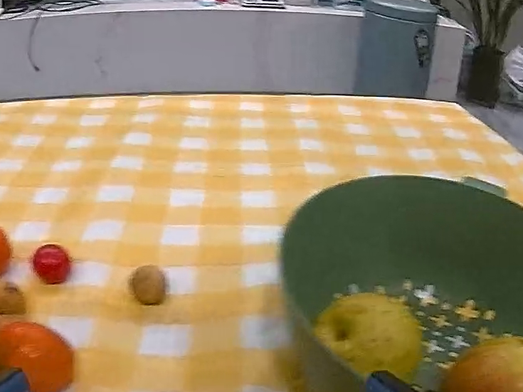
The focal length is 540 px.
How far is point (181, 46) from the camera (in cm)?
175.7
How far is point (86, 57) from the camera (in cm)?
176.7
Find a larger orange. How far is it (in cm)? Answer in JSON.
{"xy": [33, 348], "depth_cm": 27.5}
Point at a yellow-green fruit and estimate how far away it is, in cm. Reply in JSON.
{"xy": [373, 332], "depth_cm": 24.6}
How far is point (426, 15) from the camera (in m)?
1.45
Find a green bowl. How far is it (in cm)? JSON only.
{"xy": [476, 265], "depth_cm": 33.4}
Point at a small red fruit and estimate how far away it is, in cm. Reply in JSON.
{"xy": [49, 261], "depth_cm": 36.8}
